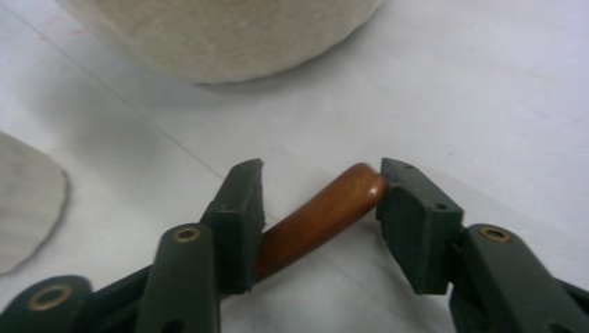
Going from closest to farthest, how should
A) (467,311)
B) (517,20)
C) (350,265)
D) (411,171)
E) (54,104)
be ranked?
1. (467,311)
2. (411,171)
3. (350,265)
4. (517,20)
5. (54,104)

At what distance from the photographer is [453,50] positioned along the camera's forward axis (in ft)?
0.44

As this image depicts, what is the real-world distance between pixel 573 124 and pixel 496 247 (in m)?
0.08

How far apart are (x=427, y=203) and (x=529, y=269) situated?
2.2cm

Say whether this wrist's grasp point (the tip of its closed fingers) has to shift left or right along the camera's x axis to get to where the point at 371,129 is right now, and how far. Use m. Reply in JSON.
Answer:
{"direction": "right", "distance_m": 0.024}

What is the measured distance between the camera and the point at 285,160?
129 mm

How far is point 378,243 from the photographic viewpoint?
10.7 centimetres

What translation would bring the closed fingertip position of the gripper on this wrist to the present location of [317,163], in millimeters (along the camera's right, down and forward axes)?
(1, -8, 13)

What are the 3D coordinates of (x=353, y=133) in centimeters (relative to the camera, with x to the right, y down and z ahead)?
(2.5, -1.4, 12.7)

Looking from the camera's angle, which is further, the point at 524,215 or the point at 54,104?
the point at 54,104

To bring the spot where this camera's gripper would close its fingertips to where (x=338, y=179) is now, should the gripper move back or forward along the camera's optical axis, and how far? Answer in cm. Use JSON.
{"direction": "back", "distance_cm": 2.2}

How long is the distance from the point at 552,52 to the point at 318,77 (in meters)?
0.10

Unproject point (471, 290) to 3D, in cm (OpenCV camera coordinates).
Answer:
(3.8, 2.7, 6.4)

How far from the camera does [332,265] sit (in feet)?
0.35

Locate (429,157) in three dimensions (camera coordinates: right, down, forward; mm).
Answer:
(52, -3, 116)

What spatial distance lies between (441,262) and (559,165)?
7.2 cm

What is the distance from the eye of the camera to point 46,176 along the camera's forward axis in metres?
0.13

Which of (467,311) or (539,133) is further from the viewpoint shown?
(539,133)

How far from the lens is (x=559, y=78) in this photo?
11.8cm

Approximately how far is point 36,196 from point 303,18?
13.2cm

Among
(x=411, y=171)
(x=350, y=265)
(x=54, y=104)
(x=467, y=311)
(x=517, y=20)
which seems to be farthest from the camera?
(x=54, y=104)

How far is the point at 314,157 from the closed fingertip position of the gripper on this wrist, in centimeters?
1.7

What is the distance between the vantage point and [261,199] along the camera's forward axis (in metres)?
0.09

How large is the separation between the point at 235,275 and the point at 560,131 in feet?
0.41

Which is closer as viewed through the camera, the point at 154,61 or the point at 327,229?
the point at 327,229

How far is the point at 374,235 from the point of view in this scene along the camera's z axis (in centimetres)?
10.8

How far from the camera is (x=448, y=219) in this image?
6.7cm
